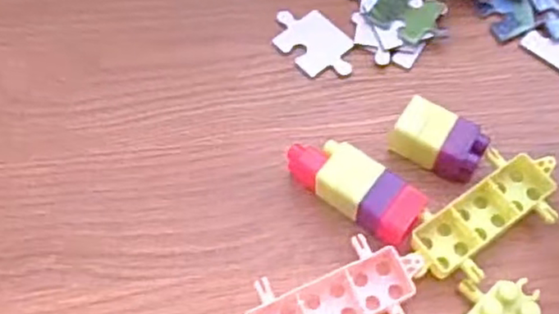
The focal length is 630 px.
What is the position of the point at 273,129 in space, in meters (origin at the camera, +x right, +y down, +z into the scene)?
(-0.002, -0.012, 0.272)

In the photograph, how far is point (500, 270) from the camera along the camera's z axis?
0.799 feet

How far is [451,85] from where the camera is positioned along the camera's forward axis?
0.918 ft

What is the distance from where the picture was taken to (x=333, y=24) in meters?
0.294

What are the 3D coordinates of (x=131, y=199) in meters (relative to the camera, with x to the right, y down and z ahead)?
(-0.060, 0.017, 0.262)

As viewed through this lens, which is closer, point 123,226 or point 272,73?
point 123,226

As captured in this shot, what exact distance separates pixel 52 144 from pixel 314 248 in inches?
4.71

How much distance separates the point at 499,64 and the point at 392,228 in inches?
4.16

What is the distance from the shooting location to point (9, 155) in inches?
10.68

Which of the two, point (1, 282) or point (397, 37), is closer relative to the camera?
point (1, 282)

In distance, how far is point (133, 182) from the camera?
26.5cm

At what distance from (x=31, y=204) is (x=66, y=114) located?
0.043m

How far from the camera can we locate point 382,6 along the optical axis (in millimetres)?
292

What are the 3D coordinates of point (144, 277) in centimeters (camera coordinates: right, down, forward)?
(-5.1, 4.6, 24.6)

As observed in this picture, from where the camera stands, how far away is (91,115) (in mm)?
279

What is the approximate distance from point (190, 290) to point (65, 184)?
0.071m

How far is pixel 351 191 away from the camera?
23.7 cm

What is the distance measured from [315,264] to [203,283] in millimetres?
43

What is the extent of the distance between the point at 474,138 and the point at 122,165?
0.474 ft

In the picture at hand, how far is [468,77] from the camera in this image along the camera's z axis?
0.282 metres
